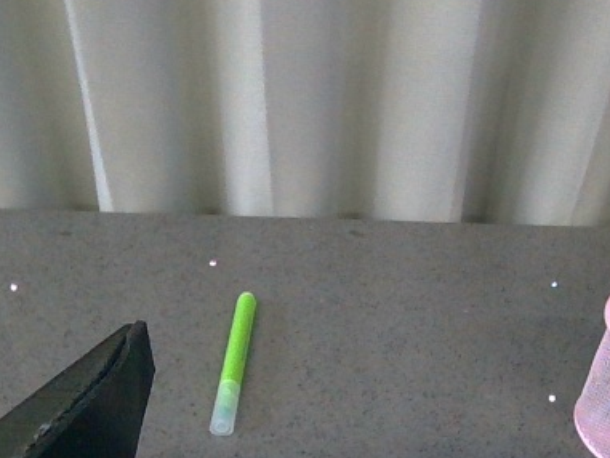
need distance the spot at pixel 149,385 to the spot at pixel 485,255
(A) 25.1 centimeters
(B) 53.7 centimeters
B
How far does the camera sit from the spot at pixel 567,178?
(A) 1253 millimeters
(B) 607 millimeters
B
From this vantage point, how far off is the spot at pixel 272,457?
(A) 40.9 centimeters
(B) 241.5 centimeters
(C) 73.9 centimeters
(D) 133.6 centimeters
A
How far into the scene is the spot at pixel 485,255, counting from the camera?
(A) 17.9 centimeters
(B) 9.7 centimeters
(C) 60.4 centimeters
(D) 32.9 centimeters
C
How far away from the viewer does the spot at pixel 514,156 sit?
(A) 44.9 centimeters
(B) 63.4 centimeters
B
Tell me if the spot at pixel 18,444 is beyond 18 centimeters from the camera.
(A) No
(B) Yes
A
